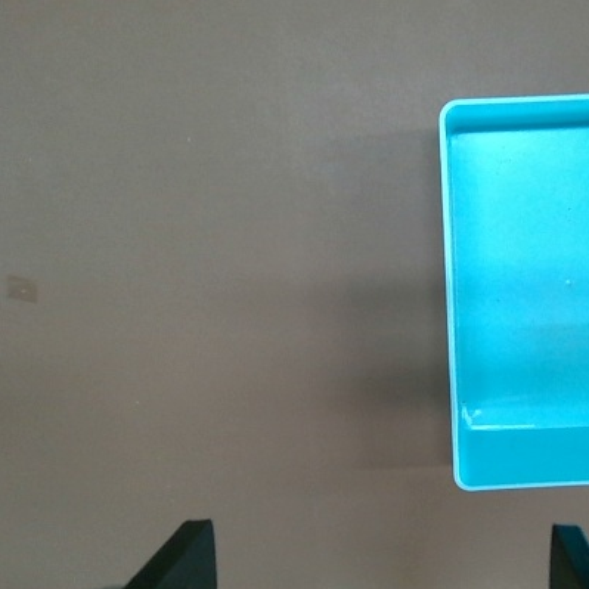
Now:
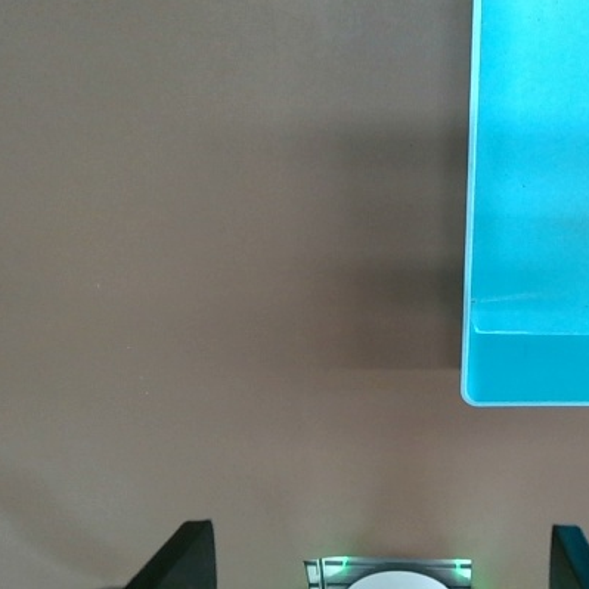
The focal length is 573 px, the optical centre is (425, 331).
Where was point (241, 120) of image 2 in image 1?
[264, 260]
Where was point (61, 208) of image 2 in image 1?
[112, 337]
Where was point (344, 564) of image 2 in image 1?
out of view
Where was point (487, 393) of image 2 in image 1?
[479, 478]
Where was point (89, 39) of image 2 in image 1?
[148, 205]
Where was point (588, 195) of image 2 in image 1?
[552, 305]
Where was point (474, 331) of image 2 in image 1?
[463, 426]
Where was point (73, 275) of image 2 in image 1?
[116, 394]
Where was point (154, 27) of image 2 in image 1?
[198, 194]
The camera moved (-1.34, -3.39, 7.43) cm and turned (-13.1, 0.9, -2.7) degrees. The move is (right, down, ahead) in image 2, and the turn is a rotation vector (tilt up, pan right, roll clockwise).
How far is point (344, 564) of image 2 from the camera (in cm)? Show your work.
In image 1: out of view, so can't triangulate
Depth by eye: about 67.7 cm
